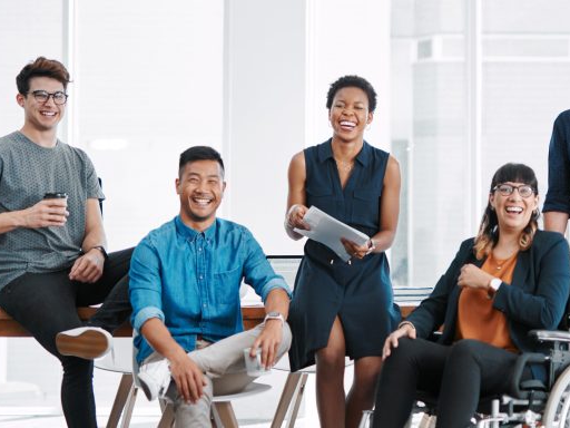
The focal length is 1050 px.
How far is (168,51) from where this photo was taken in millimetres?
5908

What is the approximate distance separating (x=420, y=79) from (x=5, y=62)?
2320 millimetres

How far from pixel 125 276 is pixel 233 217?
2.45m

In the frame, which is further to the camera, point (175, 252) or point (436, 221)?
point (436, 221)

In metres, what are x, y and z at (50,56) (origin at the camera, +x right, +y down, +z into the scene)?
(-1.30, -0.88, 5.94)

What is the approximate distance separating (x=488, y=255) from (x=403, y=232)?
273 centimetres

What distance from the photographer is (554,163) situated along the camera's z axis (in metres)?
3.23

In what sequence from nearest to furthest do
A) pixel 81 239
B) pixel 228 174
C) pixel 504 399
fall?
pixel 504 399, pixel 81 239, pixel 228 174

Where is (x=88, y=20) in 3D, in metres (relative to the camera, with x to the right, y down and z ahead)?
(-1.09, -1.08, 5.94)

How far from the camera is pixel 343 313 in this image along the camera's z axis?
3.03m

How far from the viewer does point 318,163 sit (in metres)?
3.14

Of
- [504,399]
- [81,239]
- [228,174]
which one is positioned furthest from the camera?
[228,174]

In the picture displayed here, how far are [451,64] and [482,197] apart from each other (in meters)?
0.77

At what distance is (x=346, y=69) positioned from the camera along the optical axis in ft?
19.1

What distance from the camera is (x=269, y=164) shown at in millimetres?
5643

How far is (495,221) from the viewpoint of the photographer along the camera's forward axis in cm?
311

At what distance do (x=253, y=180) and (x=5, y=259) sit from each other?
2.52 m

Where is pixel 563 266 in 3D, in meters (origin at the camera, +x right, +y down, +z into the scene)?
(0.79, 0.15, 2.90)

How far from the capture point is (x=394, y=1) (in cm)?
582

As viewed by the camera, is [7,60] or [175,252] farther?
[7,60]

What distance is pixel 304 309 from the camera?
3.03 m

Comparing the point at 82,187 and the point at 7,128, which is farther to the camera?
the point at 7,128

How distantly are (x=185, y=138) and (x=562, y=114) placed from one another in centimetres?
302
